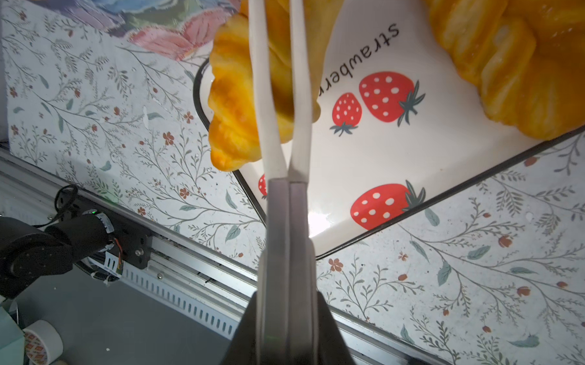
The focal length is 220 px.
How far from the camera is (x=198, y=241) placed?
1.097ft

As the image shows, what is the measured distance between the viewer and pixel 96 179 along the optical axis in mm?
363

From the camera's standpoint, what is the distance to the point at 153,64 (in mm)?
295

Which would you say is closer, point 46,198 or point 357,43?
point 357,43

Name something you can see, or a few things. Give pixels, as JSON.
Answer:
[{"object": "croissant", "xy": [230, 119]}]

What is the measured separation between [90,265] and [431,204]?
574mm

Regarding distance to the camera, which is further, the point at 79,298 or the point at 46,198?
the point at 79,298

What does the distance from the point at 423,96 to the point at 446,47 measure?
0.042 metres

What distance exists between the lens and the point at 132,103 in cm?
31.5

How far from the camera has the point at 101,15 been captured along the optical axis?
18.2 cm

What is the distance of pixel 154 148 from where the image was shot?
32.1cm

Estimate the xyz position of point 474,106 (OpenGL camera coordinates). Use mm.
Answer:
(177, 69, -215)

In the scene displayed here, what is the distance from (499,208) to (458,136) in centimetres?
8.4

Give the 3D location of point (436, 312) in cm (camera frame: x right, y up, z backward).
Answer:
(17.3, -14.6, -26.7)

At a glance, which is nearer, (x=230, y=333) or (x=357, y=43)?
(x=357, y=43)

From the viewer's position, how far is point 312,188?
0.888ft

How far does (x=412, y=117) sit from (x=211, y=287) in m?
0.355

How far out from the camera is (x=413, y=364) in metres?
0.282
